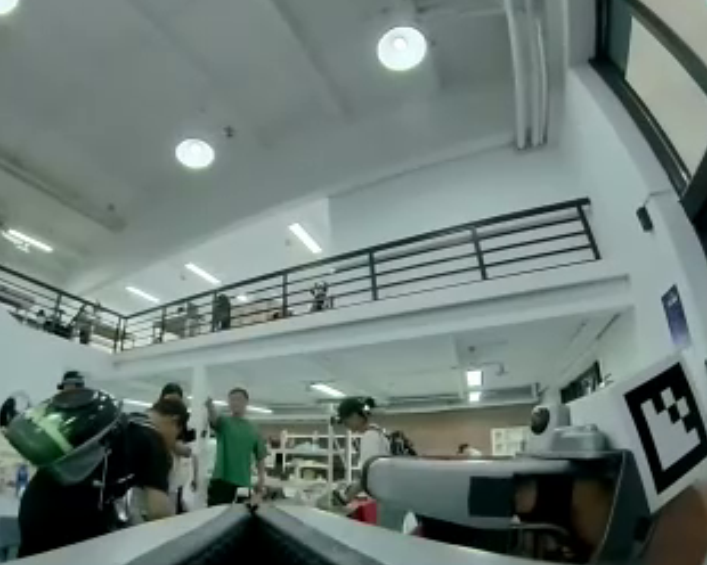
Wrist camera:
Input: Which lies at the greater depth: point column 37, row 374 or point column 318, row 158?
Output: point column 318, row 158
Input: Could you figure out which of point column 418, row 222 and point column 484, row 308 is farther away?
Output: point column 418, row 222
Input: Point column 172, row 226 is it farther from camera than point column 361, row 226?
Output: yes
